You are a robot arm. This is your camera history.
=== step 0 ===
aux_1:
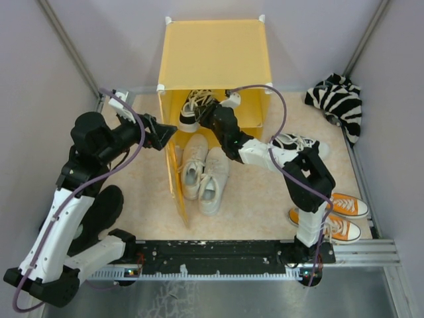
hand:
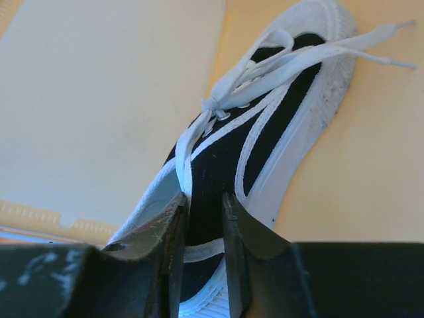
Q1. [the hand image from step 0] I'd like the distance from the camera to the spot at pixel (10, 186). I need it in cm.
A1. 17.5

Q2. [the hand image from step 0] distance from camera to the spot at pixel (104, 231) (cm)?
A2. 21.4

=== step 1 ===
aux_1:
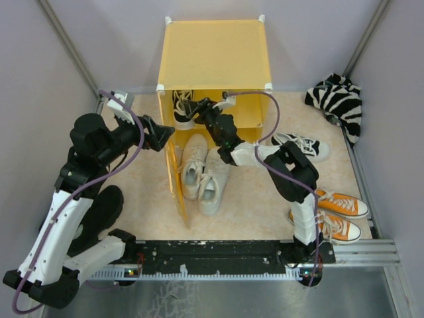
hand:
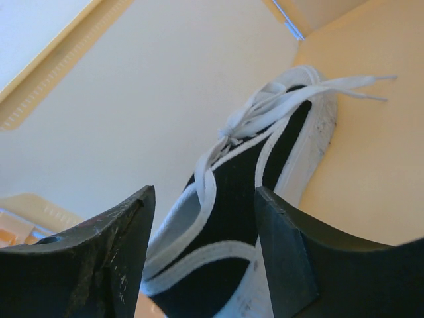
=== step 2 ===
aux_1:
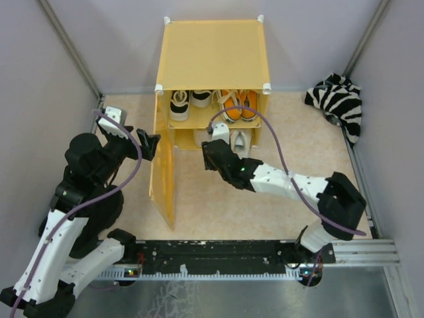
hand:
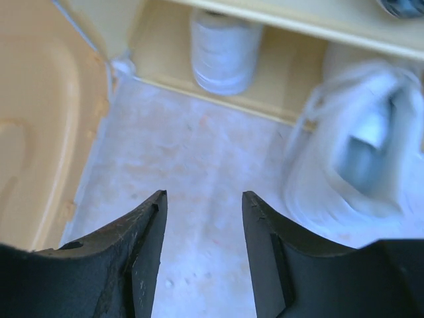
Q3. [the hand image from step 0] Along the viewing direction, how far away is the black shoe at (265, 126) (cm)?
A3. 15.6

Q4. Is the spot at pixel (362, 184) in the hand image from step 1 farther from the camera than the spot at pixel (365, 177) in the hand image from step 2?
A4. No.

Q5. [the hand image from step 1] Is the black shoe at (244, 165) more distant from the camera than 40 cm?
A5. No.

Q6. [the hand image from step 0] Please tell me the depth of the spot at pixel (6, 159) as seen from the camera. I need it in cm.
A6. 17.5

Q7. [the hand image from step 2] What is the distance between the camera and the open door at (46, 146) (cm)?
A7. 23.0

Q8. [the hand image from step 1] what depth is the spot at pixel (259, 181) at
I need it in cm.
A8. 17.5

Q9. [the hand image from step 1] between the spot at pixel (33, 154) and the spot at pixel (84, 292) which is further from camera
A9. spot at pixel (33, 154)

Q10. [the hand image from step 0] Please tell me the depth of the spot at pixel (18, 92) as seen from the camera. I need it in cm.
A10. 18.5

